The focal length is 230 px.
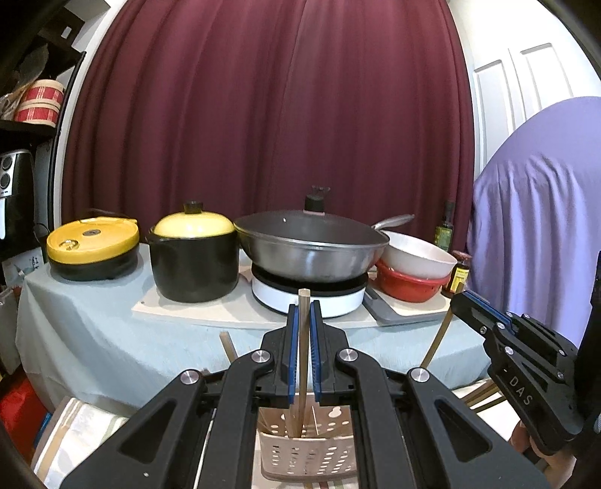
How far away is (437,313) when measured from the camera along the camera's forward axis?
47.6cm

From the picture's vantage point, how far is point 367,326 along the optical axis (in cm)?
44.4

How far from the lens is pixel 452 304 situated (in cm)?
14.7

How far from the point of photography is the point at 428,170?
814 mm

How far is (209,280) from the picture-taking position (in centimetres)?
44.8

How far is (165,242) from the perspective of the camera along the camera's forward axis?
15.06 inches

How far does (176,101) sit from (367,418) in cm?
98.5

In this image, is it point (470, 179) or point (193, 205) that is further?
point (470, 179)

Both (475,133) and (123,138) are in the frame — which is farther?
(475,133)

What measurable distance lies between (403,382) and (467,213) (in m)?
0.92

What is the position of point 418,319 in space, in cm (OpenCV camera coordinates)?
(26.3, 15.1, 46.2)

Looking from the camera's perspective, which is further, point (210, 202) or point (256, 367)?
point (210, 202)

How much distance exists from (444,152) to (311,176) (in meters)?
0.54

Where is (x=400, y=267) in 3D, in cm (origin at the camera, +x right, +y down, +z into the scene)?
(21.9, 3.3, 48.2)

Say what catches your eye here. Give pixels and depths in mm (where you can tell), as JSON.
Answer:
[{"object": "perforated utensil basket", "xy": [308, 457]}, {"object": "wok", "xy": [312, 252], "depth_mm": 363}, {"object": "yellow-lidded cooker", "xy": [94, 248]}, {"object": "bench", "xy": [94, 339]}, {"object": "black pot", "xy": [195, 260], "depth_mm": 416}]

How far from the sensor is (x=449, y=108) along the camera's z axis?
63.5 centimetres

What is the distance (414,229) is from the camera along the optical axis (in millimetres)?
907

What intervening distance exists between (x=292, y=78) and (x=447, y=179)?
682mm
